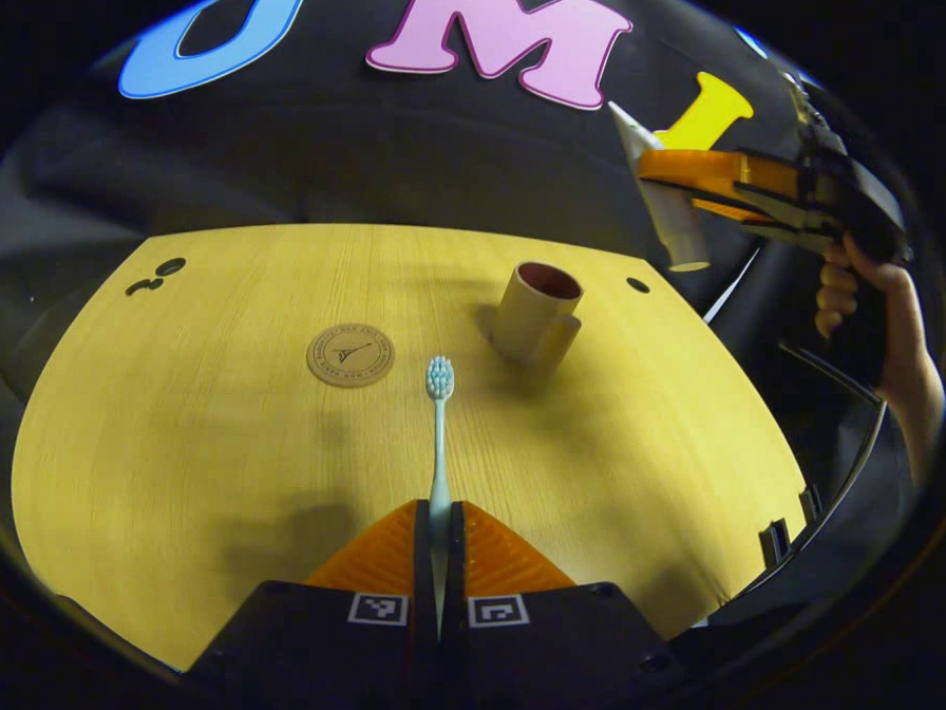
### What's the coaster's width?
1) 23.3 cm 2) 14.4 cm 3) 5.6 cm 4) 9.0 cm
4)

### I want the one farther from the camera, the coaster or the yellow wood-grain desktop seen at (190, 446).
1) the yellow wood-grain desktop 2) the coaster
2)

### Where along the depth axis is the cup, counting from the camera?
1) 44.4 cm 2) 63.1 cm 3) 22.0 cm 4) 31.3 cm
4)

